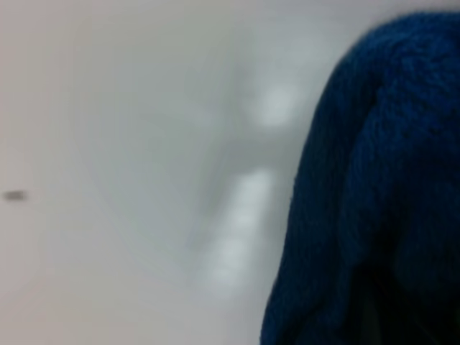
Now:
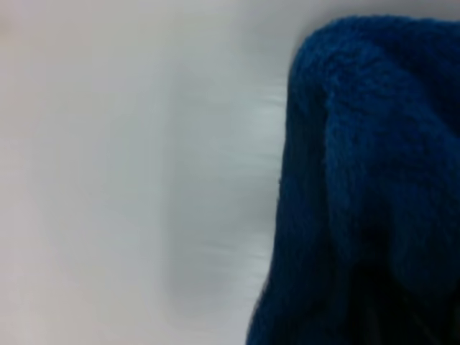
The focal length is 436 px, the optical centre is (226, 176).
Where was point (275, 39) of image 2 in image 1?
out of view
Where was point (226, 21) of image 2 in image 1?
out of view
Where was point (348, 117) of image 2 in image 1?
moved
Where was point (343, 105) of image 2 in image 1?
moved
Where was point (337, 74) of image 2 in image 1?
moved
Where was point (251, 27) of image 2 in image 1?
out of view
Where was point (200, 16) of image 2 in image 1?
out of view
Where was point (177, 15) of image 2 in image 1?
out of view
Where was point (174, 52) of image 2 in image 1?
out of view
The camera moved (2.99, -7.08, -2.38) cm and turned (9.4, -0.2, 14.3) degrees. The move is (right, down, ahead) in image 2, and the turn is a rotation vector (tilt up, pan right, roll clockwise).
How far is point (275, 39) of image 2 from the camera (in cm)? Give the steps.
Match in image 1: out of view, so can't triangulate
Estimated depth ≈ 12.2 cm
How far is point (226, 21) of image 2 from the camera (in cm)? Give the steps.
Match in image 1: out of view, so can't triangulate
Estimated depth ≈ 12.2 cm
